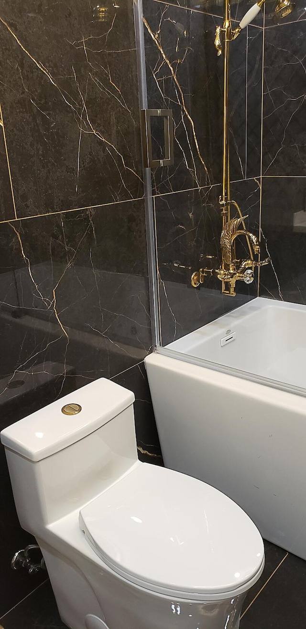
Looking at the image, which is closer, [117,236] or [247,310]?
[117,236]

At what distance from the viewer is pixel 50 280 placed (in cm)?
149

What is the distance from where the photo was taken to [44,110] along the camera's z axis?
1.37m

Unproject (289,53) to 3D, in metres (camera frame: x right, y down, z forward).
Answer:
(0.53, -1.01, 1.96)

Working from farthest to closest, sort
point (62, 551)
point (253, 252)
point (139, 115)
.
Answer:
1. point (253, 252)
2. point (139, 115)
3. point (62, 551)

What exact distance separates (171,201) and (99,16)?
61 centimetres

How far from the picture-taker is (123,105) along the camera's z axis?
159 centimetres

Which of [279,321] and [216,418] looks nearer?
[216,418]

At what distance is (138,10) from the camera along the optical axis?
1.57m

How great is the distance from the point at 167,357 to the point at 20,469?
0.73 m

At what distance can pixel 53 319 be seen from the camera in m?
1.52

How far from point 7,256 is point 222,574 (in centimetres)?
94

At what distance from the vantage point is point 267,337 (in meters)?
2.12

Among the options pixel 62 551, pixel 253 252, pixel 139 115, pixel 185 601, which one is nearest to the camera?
pixel 185 601

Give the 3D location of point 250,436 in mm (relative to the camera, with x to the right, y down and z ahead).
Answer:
(316, 396, 1634)

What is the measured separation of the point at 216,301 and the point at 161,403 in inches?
18.2

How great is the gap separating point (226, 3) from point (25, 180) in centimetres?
97

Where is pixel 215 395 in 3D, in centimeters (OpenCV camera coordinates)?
(21, 27, 168)

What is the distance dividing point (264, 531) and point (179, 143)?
1382 millimetres

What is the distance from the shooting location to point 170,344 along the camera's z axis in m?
1.91

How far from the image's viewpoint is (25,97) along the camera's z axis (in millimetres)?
1310

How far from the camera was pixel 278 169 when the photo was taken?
83.7 inches

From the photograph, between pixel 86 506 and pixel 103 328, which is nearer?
pixel 86 506
